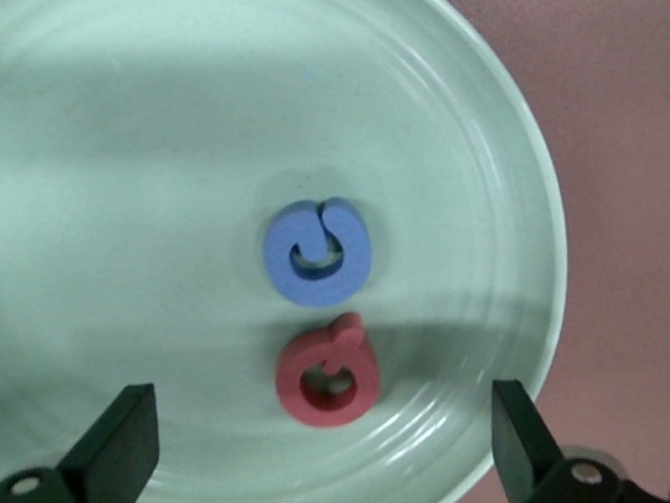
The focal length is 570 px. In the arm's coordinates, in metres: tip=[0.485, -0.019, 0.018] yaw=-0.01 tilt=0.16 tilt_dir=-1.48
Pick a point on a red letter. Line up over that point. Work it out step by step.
Red letter: at (323, 371)
Spot straight below the gripper: (325, 372)
Error right in the image ≈ 0.000 m
Error up in the image ≈ -0.003 m
Image right, in the arm's axes = (cos(yaw), sin(yaw)) = (cos(-0.01), sin(-0.01)) = (1.000, -0.010)
Image up, in the arm's axes = (-sin(yaw), cos(yaw)) = (0.010, 1.000)
Move = error right * image right + error up * image up = 0.000 * (1.000, -0.010) + (-0.003) * (0.010, 1.000) = (0.000, -0.003) m
Target = tip + move = (0.485, -0.019) + (0.000, -0.003) = (0.485, -0.022) m
Distance to move = sqrt(0.000^2 + (-0.003)^2) = 0.003 m
Already lined up (within 0.02 m)? 0.003 < 0.02, so yes
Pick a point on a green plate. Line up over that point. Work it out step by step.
Green plate: at (65, 124)
Spot straight below the gripper: (325, 372)
Error right in the image ≈ -0.070 m
Error up in the image ≈ 0.076 m
Image right, in the arm's axes = (cos(yaw), sin(yaw)) = (cos(-0.01), sin(-0.01)) = (1.000, -0.010)
Image up, in the arm's axes = (-sin(yaw), cos(yaw)) = (0.010, 1.000)
Move = error right * image right + error up * image up = -0.070 * (1.000, -0.010) + 0.076 * (0.010, 1.000) = (-0.069, 0.077) m
Target = tip + move = (0.485, -0.019) + (-0.069, 0.077) = (0.416, 0.058) m
Distance to move = sqrt((-0.069)^2 + 0.077^2) = 0.103 m
Already lined up (within 0.02 m)? 0.103 >= 0.02, so no
